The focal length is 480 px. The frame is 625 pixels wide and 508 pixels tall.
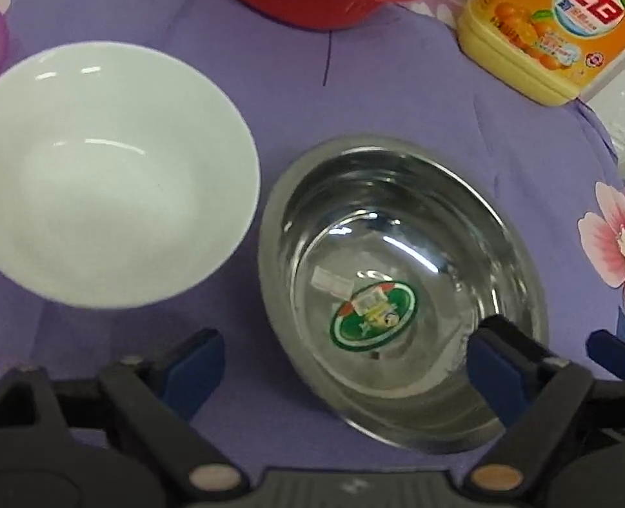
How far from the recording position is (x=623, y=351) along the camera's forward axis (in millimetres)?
214

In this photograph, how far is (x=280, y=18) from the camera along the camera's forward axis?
30.3 centimetres

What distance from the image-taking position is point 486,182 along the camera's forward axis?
0.317 metres

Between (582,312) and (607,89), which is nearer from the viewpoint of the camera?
(582,312)

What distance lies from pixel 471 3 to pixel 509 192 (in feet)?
0.648

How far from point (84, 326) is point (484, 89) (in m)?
0.368

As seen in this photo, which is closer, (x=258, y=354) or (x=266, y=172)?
(x=258, y=354)

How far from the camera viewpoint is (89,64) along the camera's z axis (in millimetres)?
169

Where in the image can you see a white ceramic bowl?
(106, 186)

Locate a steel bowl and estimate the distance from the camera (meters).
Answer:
(402, 289), 0.244 meters

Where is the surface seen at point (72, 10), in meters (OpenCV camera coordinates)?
(-0.148, -0.142, 0.236)

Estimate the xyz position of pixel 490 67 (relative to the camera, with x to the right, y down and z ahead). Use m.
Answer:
(0.164, -0.174, 0.403)

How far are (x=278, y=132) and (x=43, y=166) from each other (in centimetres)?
13.0

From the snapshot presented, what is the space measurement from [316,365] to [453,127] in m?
0.239

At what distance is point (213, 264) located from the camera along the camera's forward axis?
0.152 m

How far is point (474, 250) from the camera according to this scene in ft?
0.774

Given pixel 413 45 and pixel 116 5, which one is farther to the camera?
pixel 413 45

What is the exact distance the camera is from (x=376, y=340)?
225mm

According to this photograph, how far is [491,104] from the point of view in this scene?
379mm
